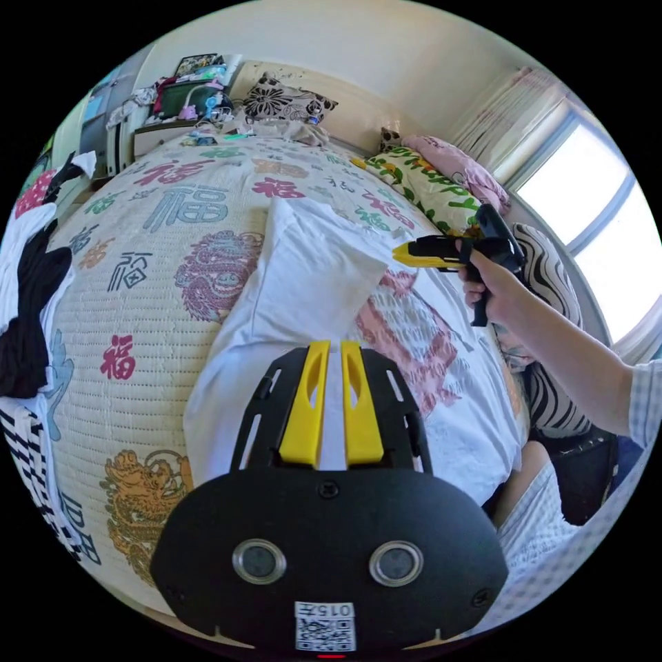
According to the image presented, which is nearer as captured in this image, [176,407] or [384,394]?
[384,394]

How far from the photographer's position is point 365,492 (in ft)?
0.145

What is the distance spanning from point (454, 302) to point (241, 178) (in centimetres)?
60.2

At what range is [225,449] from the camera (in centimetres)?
13.4

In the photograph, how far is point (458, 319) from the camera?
402 mm

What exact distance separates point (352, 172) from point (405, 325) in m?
0.828

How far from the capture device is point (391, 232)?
0.448 metres

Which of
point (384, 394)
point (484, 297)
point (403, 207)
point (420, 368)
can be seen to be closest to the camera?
point (384, 394)

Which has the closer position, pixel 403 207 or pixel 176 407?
pixel 176 407

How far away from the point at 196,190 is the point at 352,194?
17.30 inches

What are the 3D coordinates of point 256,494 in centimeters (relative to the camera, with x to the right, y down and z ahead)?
(-2.3, 4.5, 4.3)

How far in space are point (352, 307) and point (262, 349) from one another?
0.443 feet

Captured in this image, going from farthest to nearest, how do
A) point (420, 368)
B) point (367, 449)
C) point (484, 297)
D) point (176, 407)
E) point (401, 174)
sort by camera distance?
point (401, 174) > point (420, 368) > point (484, 297) > point (176, 407) > point (367, 449)

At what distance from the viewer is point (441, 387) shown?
10.83 inches

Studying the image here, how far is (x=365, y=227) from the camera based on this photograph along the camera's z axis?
398 millimetres

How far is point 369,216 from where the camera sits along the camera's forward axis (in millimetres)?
447

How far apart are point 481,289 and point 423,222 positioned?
0.749m

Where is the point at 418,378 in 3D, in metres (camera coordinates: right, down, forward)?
(0.123, 0.058, 0.261)

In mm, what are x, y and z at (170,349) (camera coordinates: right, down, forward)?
(-161, 11, 149)

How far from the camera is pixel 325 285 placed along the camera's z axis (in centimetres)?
26.5

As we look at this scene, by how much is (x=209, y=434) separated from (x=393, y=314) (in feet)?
0.937

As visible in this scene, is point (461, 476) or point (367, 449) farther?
point (461, 476)

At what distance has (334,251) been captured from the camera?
310 millimetres
